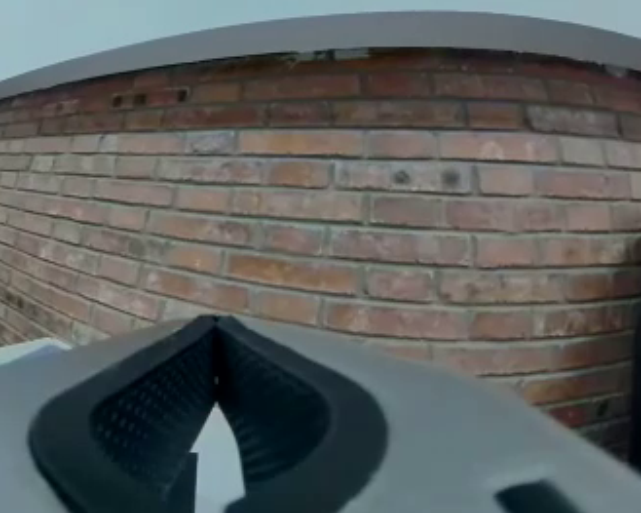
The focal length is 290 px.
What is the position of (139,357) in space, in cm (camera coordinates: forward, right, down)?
(7.5, -4.9, 3.2)

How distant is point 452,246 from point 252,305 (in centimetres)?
34.4

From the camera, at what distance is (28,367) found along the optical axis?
0.055 m

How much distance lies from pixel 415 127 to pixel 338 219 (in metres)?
0.208

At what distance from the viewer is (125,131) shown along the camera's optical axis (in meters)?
0.520

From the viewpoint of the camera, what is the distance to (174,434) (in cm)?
8.6

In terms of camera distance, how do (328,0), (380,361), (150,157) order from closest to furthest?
1. (380,361)
2. (328,0)
3. (150,157)

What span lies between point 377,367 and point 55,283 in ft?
2.566

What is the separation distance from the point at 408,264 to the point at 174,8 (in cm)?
62.0

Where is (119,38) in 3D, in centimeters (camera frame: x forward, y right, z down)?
(37.3, -37.3, -42.3)

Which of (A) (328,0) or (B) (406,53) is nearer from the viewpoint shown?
(A) (328,0)

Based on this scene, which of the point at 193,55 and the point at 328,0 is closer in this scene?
the point at 328,0

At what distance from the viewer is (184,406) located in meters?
0.090

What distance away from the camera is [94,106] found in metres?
0.521

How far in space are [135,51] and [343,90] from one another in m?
0.427

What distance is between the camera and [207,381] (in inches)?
4.13

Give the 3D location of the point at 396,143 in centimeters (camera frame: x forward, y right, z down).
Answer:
(49.7, 13.8, -18.5)

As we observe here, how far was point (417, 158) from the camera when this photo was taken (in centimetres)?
49.5

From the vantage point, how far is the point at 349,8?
356 mm

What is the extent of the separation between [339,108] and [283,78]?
0.420 feet

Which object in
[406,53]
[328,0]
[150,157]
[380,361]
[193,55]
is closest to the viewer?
[380,361]

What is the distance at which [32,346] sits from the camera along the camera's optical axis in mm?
455
